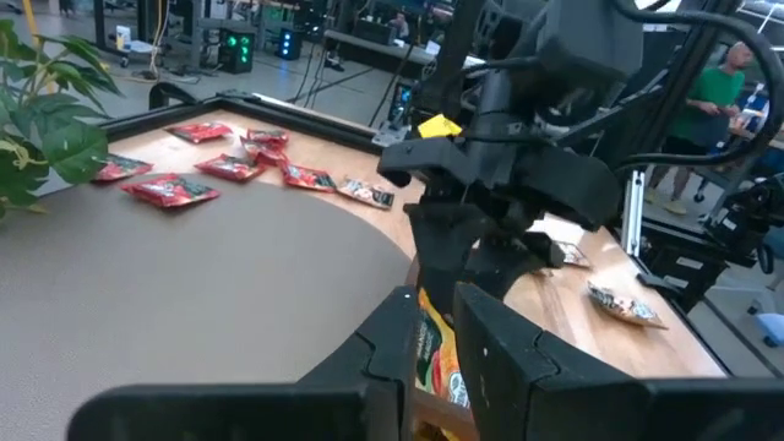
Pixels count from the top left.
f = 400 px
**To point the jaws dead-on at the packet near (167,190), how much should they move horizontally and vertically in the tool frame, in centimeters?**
left by 24.4 cm, down by 4.9 cm

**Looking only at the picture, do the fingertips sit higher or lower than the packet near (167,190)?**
lower

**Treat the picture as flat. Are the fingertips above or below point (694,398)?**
above

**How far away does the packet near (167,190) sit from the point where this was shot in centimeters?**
40.1 cm

